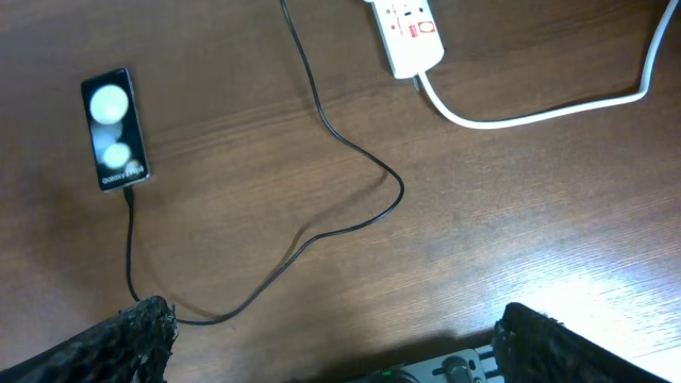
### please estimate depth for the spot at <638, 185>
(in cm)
40.9 cm

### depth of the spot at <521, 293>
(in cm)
40.2 cm

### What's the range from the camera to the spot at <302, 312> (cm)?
41.8 cm

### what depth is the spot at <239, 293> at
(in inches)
16.8 in

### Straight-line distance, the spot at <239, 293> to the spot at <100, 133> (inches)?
11.5 in

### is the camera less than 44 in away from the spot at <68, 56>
yes

